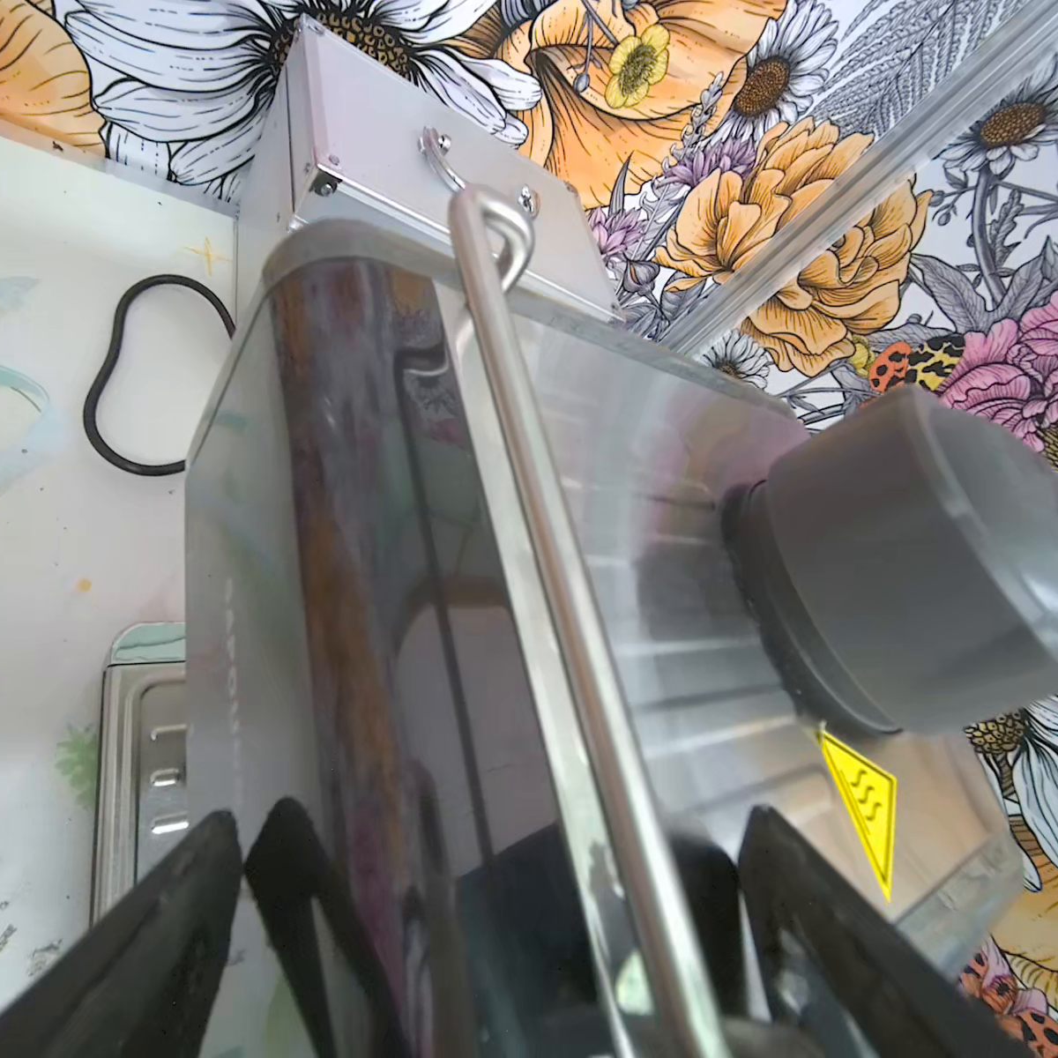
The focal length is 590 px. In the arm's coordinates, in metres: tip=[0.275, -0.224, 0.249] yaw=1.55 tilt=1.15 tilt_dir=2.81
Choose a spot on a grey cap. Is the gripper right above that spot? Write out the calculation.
Grey cap: pixel (912, 538)
Going straight down, the gripper lands at: (497, 848)
Gap right in the image ≈ 0.073 m
Gap up in the image ≈ 0.055 m
Image right, in the arm's axes = (cos(yaw), sin(yaw)) = (cos(1.55), sin(1.55)) = (0.021, 1.000)
Image up, in the arm's axes = (-sin(yaw), cos(yaw)) = (-1.000, 0.021)
Move = gap right × image right + gap up × image up = 0.073 × (0.021, 1.000) + 0.055 × (-1.000, 0.021) = (-0.053, 0.074) m
Goal = tip + move = (0.275, -0.224) + (-0.053, 0.074) = (0.222, -0.150) m
Distance to move = √((-0.053)² + 0.074²) = 0.091 m
Lined up (within 0.02 m)? 0.091 ≥ 0.02, so no
